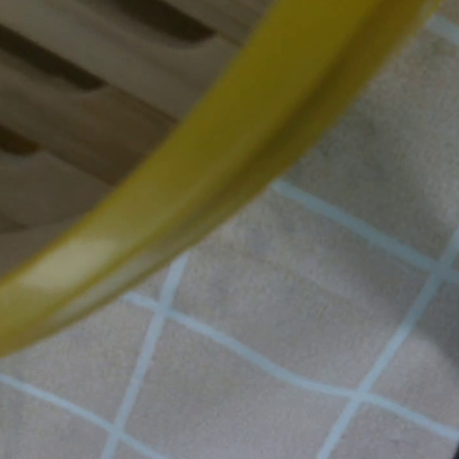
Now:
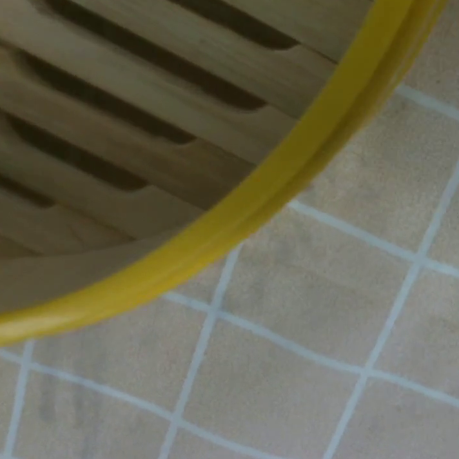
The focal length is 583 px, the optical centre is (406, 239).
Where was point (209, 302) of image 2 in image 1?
[156, 297]
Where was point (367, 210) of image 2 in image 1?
[374, 196]
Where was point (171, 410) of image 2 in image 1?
[111, 420]
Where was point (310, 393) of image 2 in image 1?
[286, 418]
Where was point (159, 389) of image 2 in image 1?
[95, 395]
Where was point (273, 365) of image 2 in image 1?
[239, 381]
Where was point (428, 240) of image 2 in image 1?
[456, 243]
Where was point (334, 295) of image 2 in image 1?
[322, 304]
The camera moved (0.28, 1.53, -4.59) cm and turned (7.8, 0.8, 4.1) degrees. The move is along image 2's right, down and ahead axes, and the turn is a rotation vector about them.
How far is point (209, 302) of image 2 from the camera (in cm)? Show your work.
Same point in image 1: (156, 297)
Lens distortion: small
Without the rotation = (156, 297) rotated by (-7.8, -0.8, -4.1) degrees = (148, 398)
Parallax in y = 398 − 302 = 96 px
Pixels from centre = 398 − 239 = 159 px
Depth = (focal length × move down − pixels from centre × move ahead) / parallax = (583 × 1.53 − 159 × (-4.59)) / 96 = (891.99 − (-729.81)) / 96 = 1621.8 / 96 = 16.9 cm
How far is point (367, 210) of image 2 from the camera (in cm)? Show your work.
Same point in image 1: (374, 196)
Lens distortion: small
Without the rotation = (374, 196) rotated by (-7.8, -0.8, -4.1) degrees = (366, 278)
Parallax in y = 278 − 210 = 68 px
Pixels from centre = 278 − 239 = 39 px
Depth = (focal length × move down − pixels from centre × move ahead) / parallax = (583 × 1.53 − 39 × (-4.59)) / 68 = (891.99 − (-179.01)) / 68 = 1071 / 68 = 15.8 cm
